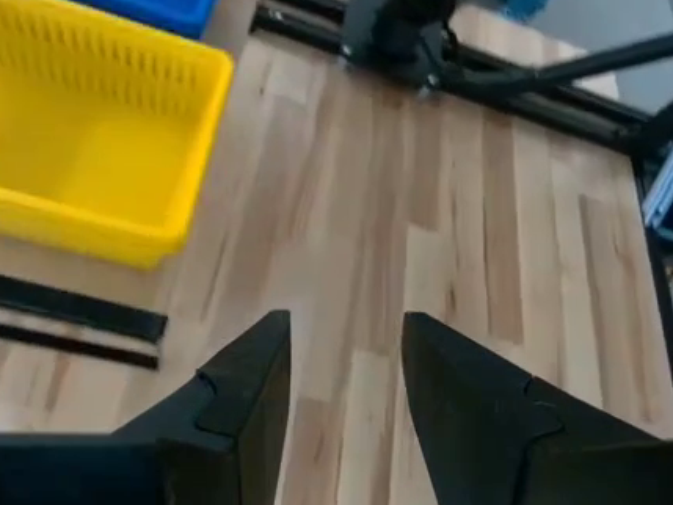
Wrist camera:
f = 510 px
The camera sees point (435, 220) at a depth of 55.1 cm.
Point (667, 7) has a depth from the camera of 277.6 cm.
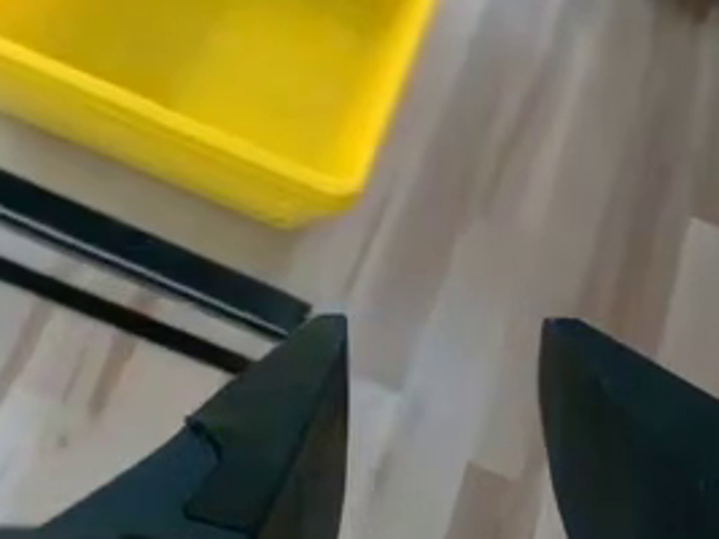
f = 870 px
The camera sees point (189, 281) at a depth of 27.9 cm.
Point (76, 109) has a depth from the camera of 27.4 cm.
